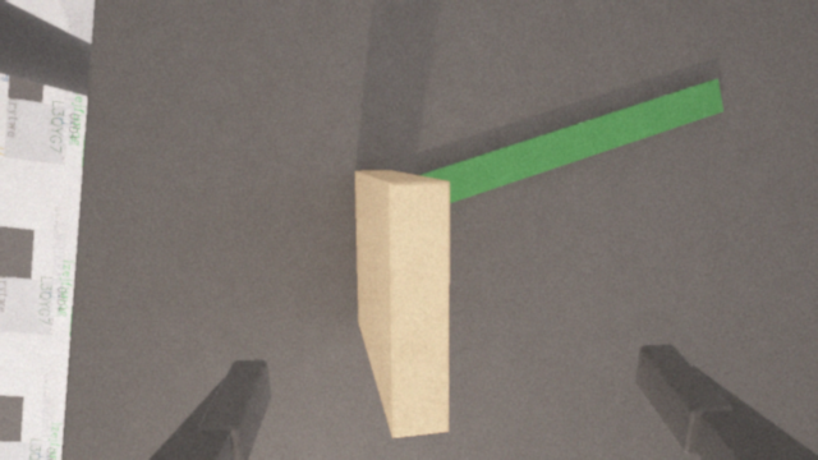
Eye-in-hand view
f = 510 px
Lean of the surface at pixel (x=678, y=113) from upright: 90 degrees
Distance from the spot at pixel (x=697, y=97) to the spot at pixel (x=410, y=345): 223 millimetres
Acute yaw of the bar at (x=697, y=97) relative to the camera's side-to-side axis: 17 degrees
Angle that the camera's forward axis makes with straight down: 14 degrees
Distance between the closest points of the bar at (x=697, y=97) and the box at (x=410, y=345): 6 millimetres
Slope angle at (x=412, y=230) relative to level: 0 degrees
